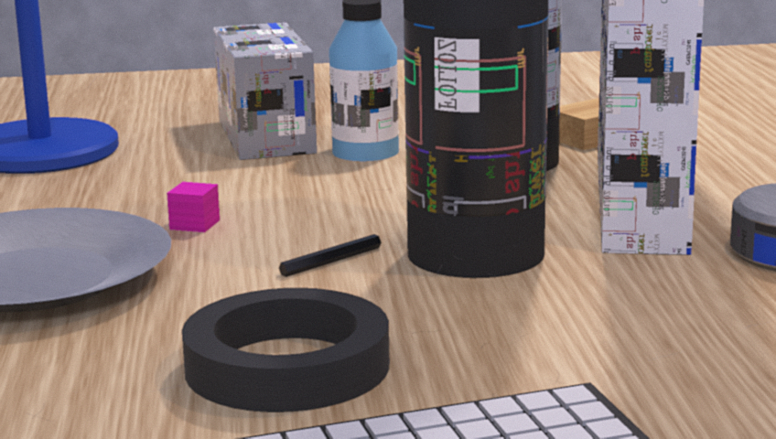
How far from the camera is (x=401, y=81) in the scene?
1.401 meters

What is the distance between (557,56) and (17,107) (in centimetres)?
51.8

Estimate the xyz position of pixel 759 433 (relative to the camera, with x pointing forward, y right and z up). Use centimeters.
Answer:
(70.8, 17.8, -10.2)

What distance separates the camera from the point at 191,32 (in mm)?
3497

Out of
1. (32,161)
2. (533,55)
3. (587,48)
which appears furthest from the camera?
(587,48)

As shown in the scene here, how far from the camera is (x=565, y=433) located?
67.4cm

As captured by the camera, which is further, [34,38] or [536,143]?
[34,38]

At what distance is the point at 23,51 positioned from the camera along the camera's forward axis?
1160 millimetres

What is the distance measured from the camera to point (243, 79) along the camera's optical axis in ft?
3.747

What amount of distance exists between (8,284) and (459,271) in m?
0.276

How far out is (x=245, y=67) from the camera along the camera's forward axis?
3.738 ft

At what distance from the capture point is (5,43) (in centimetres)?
356.6

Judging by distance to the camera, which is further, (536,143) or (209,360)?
(536,143)

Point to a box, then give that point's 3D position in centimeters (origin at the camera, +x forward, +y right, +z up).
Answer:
(265, 91), at (114.9, -9.5, 10.0)

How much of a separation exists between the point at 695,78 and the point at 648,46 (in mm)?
35

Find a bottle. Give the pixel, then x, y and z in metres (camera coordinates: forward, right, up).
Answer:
[363, 85], at (1.133, -0.019, 0.103)

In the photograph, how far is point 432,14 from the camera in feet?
2.841

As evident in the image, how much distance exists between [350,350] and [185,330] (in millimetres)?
92

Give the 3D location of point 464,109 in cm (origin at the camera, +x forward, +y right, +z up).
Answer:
(87.6, 4.5, 6.5)
